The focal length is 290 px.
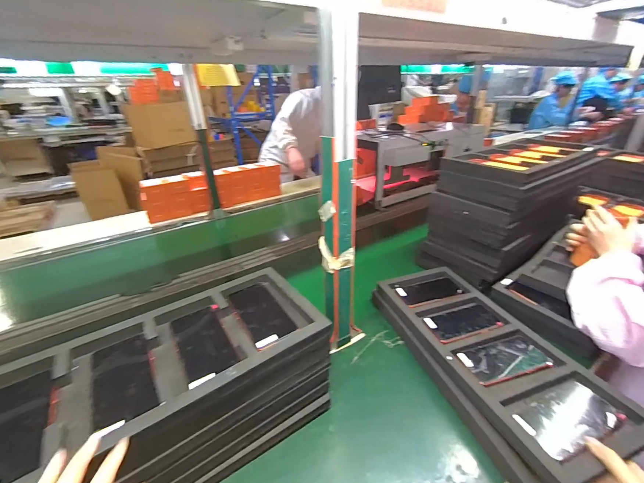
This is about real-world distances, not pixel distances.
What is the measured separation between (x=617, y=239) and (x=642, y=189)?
0.381 meters

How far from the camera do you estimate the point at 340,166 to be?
481mm

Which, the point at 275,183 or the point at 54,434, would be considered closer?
the point at 54,434

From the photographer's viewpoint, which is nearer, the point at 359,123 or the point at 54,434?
the point at 54,434

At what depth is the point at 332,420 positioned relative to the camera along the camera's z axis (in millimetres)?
520

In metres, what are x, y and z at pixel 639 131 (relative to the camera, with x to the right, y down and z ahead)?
(1.860, -0.648, 1.721)

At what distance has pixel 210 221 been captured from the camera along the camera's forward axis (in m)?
1.422

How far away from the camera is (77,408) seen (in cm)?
37.7

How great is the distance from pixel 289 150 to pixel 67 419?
65.21 inches

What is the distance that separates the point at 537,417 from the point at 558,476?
3.65 inches

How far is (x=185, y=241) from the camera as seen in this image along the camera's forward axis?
1415 millimetres

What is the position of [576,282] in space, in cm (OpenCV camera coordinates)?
(60.0, 9.6, 69.1)

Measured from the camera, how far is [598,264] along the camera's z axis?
696 millimetres

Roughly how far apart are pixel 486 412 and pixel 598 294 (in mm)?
374

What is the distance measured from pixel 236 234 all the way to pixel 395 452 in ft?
4.107

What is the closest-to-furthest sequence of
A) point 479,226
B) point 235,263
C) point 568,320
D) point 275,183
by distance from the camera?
point 568,320
point 479,226
point 235,263
point 275,183

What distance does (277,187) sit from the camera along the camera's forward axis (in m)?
1.675

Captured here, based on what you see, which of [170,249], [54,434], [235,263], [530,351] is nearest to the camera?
[54,434]

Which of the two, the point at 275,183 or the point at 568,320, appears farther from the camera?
the point at 275,183

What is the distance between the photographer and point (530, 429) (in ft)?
1.460

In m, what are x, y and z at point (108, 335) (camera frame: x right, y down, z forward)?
(-0.348, 0.152, 0.477)

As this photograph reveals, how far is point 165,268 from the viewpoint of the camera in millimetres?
1430

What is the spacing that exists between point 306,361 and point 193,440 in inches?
7.21
